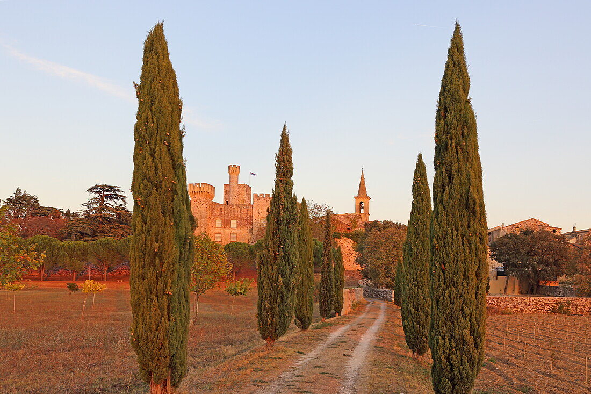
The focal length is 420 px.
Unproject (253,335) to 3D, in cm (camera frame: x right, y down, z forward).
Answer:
(-212, 702, 2150)

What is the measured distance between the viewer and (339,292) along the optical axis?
30.7 m

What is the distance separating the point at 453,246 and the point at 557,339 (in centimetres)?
1935

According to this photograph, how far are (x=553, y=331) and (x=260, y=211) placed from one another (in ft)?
187

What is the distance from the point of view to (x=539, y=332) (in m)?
27.2

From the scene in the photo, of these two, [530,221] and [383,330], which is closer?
[383,330]

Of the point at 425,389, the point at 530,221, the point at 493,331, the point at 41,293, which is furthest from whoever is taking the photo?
the point at 530,221

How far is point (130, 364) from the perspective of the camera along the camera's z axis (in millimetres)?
13648

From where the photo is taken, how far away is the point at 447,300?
10.0m

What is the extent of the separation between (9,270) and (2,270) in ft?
2.02

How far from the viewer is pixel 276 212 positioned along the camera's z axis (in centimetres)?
1670

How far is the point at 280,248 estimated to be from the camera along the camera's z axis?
16297 mm

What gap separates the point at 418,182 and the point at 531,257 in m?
42.5

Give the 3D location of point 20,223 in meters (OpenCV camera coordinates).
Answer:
(-38.75, 3.71, 59.59)

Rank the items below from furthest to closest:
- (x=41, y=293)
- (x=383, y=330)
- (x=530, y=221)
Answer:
(x=530, y=221) > (x=41, y=293) > (x=383, y=330)

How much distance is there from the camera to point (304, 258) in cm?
2344

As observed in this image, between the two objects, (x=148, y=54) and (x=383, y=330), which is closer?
(x=148, y=54)

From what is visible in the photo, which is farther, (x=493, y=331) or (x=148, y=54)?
(x=493, y=331)

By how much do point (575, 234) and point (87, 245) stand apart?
79063 mm

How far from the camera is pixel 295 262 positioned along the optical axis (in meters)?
16.5

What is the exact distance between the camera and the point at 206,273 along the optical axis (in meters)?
27.8

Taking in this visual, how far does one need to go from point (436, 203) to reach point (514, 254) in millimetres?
48624

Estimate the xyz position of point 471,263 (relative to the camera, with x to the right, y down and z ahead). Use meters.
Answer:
(4.14, 1.56, 9.95)
